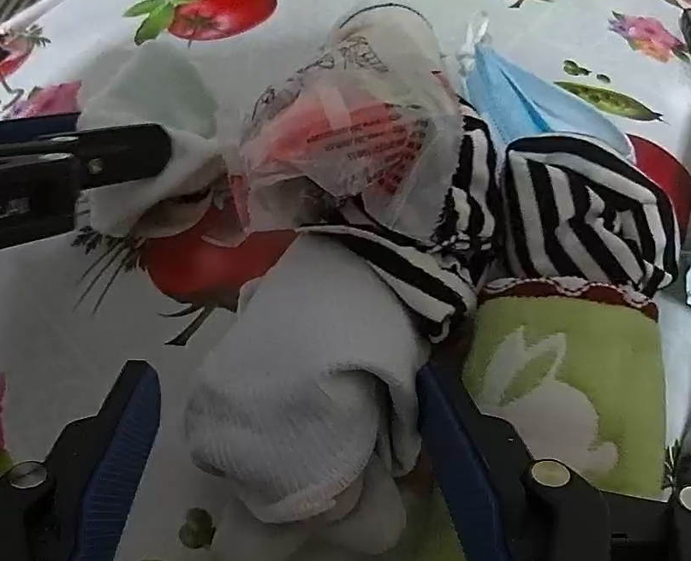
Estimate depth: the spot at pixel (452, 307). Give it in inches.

about 5.2 inches

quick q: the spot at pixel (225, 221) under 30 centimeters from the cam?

yep

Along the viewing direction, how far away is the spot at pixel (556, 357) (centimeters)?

about 11.9 centimeters

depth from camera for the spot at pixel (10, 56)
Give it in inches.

about 10.9 inches

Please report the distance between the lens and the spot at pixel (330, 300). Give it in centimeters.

about 12.6 centimeters

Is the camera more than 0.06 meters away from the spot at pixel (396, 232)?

yep

